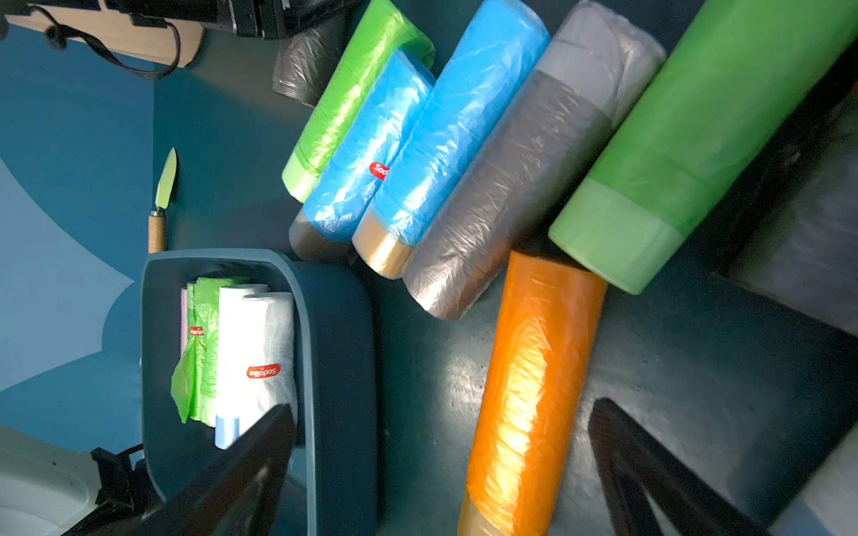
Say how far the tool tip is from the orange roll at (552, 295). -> The gap is 69 mm.
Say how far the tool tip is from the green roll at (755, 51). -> The gap is 148 mm.
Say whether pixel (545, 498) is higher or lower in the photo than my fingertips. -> Pixel (545, 498) is lower in the photo.
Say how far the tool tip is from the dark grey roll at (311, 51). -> The gap is 259 mm.
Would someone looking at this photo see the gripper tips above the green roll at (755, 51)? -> No.
